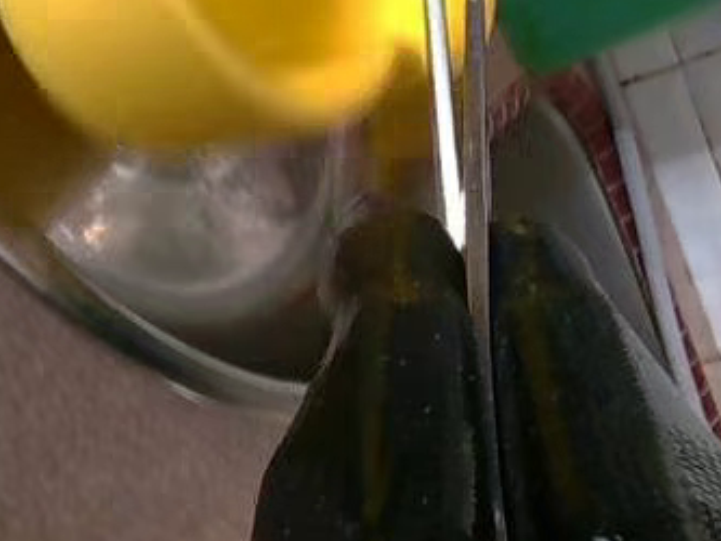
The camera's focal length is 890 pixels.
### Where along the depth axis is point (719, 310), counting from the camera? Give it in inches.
Its depth is about 21.0 inches.

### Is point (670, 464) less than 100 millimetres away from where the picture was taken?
Yep

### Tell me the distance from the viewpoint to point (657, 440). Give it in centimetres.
Close to 6.3 centimetres.

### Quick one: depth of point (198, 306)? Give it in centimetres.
I'd estimate 15.6 centimetres.

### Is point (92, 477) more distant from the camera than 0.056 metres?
Yep

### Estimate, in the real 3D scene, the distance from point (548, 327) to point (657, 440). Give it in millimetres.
Straight line: 13 millimetres.

